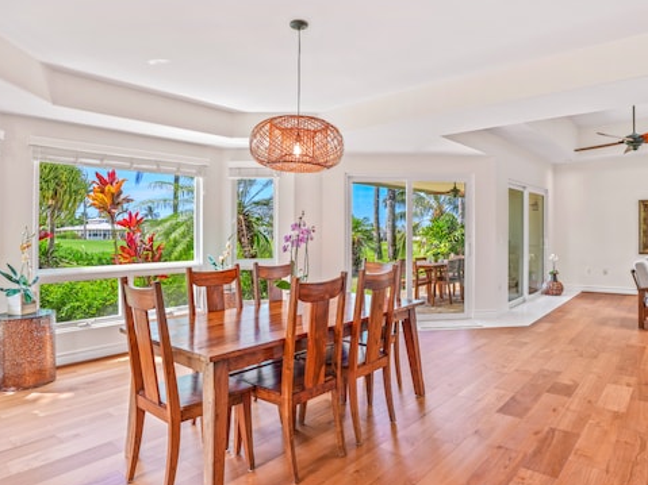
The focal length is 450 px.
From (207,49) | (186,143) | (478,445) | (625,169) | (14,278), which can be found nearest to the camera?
(478,445)

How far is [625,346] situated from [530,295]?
3.16 meters

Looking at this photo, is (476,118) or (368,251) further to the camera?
(368,251)

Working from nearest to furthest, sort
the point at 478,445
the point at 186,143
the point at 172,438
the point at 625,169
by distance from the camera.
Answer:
the point at 172,438
the point at 478,445
the point at 186,143
the point at 625,169

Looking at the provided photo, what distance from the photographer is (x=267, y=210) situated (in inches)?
222

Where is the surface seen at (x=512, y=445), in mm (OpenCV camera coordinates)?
(1092, 1177, 2498)

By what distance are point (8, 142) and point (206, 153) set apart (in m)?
1.89

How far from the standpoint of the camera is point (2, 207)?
4.04m

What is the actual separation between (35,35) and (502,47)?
3.14 meters

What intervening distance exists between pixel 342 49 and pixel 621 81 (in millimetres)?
1968

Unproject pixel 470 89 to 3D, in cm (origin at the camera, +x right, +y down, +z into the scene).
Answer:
(122, -127, 366)

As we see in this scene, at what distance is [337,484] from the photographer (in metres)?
2.19

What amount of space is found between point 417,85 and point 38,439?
3797mm

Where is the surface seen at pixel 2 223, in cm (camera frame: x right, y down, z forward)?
(-275, -16, 404)

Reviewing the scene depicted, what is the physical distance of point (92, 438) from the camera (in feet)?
9.17

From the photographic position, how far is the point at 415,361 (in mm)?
3305

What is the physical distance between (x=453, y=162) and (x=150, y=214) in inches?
150

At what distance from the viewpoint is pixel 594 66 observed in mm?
3079

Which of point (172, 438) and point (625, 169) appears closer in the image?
point (172, 438)

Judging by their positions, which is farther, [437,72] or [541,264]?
[541,264]

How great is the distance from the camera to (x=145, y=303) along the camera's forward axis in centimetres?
206

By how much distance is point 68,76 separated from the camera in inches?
148

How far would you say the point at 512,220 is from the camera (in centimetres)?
694
